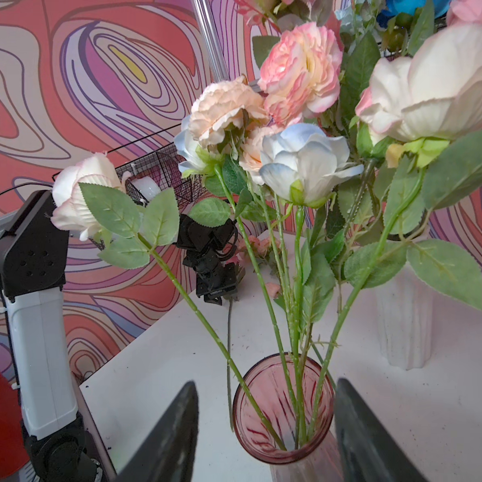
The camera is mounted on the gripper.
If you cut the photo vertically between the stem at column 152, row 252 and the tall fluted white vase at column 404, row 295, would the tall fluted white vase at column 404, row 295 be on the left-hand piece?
No
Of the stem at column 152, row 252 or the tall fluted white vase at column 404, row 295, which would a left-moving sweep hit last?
The stem
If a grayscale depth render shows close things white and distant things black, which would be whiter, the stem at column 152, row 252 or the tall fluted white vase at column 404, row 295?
The stem
